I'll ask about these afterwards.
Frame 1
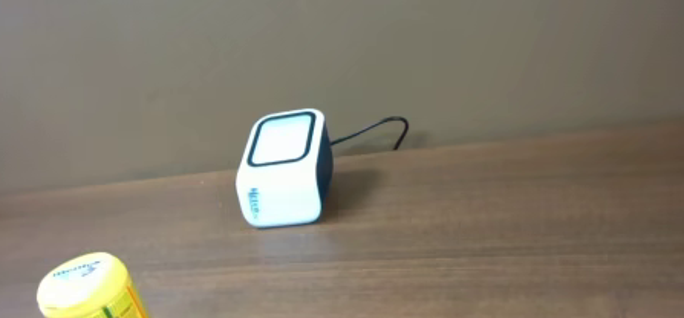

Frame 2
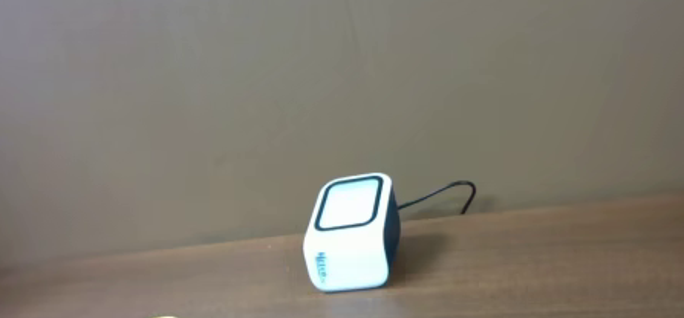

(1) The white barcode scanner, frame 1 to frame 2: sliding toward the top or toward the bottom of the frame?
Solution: toward the bottom
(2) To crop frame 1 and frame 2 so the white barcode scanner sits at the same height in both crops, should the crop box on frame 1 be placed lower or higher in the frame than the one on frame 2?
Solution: higher
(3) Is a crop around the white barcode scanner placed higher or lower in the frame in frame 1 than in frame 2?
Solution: higher
